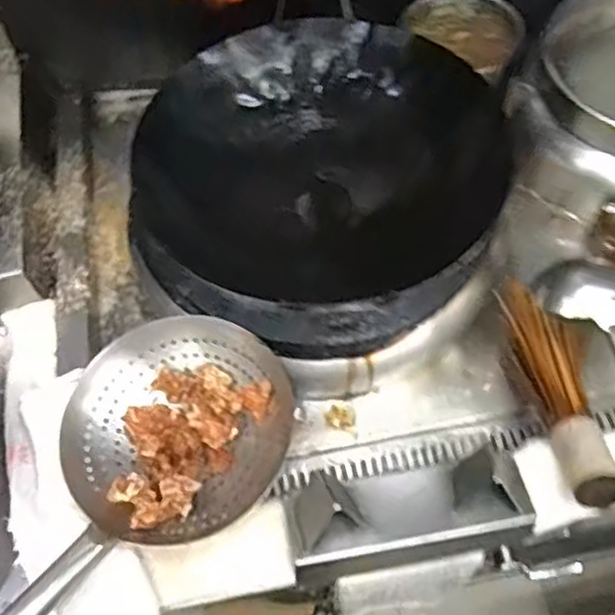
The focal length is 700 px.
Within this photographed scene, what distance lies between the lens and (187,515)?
0.72 meters

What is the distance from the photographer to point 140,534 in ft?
2.26

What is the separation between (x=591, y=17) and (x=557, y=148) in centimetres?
17.1

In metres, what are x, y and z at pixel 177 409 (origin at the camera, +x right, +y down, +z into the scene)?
(-0.143, 0.112, 0.771)

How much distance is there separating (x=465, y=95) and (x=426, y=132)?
0.204 ft

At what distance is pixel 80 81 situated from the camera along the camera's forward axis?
1.02 meters

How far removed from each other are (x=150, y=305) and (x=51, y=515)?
0.29 metres

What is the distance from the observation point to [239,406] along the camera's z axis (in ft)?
2.46

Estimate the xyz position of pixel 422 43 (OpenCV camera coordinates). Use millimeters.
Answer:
(141, -324, 859)

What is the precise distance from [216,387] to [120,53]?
52.4 cm

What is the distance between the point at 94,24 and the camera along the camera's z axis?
0.94 m

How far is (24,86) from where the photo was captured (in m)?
0.99

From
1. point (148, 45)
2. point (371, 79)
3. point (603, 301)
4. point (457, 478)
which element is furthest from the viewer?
point (148, 45)

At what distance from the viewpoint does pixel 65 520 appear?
30.25 inches

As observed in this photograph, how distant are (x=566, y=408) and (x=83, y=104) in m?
0.80

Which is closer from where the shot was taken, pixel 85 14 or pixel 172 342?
pixel 172 342

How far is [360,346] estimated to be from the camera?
30.65 inches

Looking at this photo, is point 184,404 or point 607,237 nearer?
point 184,404

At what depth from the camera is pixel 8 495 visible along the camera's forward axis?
0.77 m

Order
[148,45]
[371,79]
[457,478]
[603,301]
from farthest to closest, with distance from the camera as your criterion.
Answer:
1. [148,45]
2. [371,79]
3. [603,301]
4. [457,478]

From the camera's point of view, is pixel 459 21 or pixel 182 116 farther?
pixel 459 21

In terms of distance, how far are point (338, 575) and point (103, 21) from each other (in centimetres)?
75.7

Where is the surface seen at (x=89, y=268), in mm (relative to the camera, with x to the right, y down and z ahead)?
(-280, -50, 899)
